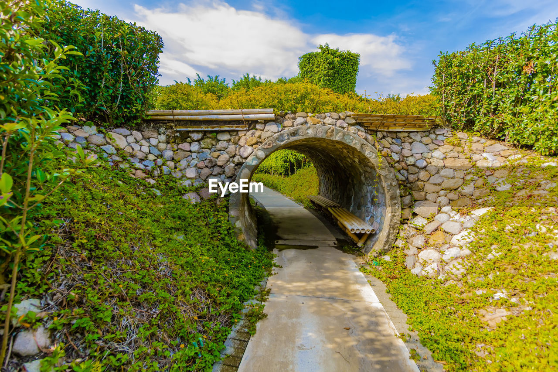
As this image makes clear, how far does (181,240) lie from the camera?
385 centimetres

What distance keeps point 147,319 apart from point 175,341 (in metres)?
0.37

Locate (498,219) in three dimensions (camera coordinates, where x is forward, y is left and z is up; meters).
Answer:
(4.03, -3.67, -0.56)

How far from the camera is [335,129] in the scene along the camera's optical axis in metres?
5.03

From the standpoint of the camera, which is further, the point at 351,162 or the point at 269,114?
the point at 351,162

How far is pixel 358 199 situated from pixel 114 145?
19.9ft

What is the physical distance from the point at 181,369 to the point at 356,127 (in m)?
5.07

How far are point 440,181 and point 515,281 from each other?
2.47 meters

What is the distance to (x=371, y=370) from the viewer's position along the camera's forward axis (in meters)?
2.57

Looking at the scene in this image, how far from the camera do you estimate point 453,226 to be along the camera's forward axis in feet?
15.0

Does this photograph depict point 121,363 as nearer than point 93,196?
Yes

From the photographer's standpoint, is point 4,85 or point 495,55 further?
point 495,55

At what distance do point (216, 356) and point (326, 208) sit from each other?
5839 millimetres

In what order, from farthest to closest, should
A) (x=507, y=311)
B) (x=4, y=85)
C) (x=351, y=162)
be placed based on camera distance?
(x=351, y=162) → (x=507, y=311) → (x=4, y=85)

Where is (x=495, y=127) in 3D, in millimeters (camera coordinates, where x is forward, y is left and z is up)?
(4930, -4436, 1197)

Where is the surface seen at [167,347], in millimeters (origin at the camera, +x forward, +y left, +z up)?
(2406, 1114, -1618)

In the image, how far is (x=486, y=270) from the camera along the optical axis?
11.6 ft

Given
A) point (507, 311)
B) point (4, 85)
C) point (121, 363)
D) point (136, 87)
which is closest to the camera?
point (4, 85)

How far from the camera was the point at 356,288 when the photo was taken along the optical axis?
4.15 m

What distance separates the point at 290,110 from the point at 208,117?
5.84ft

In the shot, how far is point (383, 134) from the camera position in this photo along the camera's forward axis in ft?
18.0

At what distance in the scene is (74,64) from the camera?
13.6 ft

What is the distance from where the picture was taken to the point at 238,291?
3.64m
